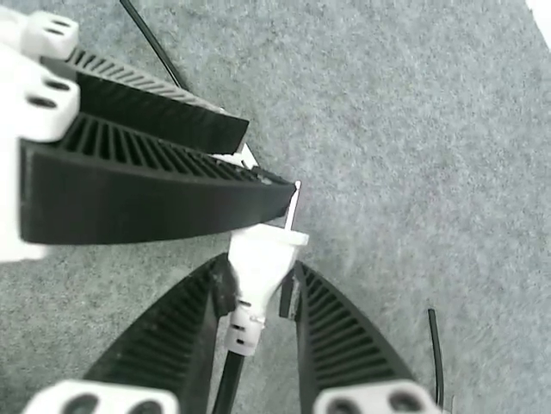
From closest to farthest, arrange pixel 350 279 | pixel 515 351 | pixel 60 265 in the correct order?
pixel 60 265 < pixel 350 279 < pixel 515 351

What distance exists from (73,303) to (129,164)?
0.615ft

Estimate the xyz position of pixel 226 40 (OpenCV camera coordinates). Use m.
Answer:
(-0.041, -0.120, 0.281)

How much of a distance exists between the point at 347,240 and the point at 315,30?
6.53 inches

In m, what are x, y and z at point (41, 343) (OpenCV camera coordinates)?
(-0.141, 0.079, 0.226)

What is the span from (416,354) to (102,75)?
29.2 centimetres

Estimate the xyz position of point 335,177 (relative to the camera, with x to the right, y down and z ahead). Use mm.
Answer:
(39, -23, 299)

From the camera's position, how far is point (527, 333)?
13.73 inches

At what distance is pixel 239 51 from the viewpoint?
0.929ft

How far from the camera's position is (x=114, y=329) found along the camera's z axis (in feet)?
0.79

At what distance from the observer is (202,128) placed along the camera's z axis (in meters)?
0.14

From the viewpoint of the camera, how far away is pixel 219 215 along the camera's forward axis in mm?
101

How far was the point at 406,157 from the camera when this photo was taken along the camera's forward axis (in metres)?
0.32

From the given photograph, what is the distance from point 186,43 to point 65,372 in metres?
0.22

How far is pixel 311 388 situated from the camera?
3.18 inches

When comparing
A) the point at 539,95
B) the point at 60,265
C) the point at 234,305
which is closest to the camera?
the point at 234,305

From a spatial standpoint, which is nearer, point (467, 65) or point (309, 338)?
point (309, 338)

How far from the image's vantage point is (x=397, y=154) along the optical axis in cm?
32.1

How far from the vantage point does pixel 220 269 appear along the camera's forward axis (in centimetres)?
11.4

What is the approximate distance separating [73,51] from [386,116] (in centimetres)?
24.6

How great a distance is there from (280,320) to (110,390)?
20.7 centimetres

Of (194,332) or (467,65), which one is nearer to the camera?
(194,332)

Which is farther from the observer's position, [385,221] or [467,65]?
[467,65]
